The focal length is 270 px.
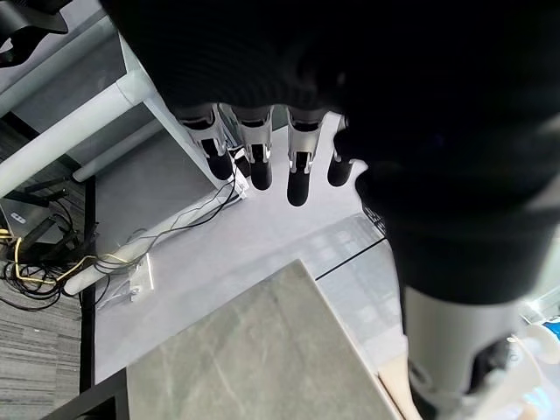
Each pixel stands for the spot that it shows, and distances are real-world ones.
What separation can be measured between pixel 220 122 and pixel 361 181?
0.092 meters

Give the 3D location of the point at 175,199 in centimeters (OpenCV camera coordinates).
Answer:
(-41.2, -10.2, 102.0)

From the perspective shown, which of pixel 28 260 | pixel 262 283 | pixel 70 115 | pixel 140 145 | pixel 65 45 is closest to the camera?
pixel 262 283

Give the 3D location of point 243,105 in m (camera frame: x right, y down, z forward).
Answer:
(-0.012, -0.033, 0.075)

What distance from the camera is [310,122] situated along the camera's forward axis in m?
0.129

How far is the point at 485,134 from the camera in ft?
0.144

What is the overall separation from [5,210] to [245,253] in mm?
721

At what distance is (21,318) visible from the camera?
75.0 cm

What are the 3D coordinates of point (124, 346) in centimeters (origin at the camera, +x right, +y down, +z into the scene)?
(-46.3, 34.1, 79.1)

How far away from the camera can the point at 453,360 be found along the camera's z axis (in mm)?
72

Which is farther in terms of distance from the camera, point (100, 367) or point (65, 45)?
point (65, 45)

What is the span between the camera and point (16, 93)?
1.071m

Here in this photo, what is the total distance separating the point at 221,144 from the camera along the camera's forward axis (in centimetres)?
15.0

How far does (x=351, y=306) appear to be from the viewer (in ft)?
2.152

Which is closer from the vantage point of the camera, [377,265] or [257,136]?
[257,136]

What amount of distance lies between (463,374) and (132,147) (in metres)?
1.501

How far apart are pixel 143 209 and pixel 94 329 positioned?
432mm

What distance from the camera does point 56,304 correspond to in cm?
86.0

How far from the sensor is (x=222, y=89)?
7.0 cm

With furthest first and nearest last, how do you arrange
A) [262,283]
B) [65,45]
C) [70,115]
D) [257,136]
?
[65,45]
[70,115]
[262,283]
[257,136]

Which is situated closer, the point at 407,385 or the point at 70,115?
the point at 407,385

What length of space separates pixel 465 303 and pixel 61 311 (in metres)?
1.124

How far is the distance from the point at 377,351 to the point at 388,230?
613mm
